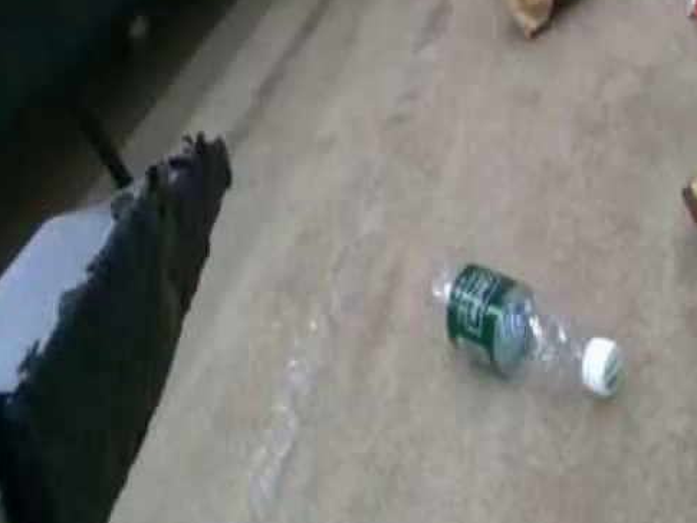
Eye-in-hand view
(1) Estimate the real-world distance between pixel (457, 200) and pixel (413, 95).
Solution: 24.6 centimeters
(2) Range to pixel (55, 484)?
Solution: 8.0 centimeters
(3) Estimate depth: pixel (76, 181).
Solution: 133.6 centimeters
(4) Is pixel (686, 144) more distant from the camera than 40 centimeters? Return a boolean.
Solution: true
